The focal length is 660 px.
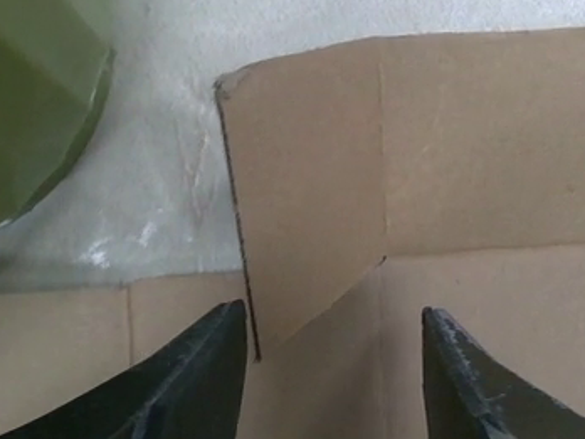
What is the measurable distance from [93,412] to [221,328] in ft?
0.138

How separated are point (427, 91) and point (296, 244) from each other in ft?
0.234

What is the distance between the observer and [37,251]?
0.606ft

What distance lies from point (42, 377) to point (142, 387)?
94 mm

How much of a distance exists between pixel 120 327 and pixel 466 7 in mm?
131

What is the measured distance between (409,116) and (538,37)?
1.76 inches

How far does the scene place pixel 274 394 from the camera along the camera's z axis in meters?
0.176

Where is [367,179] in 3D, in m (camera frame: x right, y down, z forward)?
(0.019, -0.010, 0.162)

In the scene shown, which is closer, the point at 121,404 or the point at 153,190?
the point at 121,404

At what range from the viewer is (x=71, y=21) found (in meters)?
0.136

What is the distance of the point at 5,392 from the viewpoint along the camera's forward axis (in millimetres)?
181

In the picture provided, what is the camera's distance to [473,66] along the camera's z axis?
7.11 inches

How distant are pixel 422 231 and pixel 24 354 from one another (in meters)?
0.111

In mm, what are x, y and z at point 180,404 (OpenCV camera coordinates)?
(-16, 27, 97)

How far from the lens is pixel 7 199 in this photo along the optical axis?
0.154 m

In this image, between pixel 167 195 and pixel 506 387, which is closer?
pixel 506 387

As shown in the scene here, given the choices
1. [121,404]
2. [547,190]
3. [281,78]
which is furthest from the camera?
[547,190]

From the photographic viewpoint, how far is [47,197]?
0.186 m

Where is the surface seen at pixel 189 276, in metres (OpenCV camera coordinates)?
(-0.027, 0.015, 0.181)

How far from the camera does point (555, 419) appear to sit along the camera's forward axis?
0.082 m

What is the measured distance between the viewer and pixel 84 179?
0.186 m

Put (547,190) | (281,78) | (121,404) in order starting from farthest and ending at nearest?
(547,190) > (281,78) > (121,404)

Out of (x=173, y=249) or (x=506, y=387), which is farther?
(x=173, y=249)
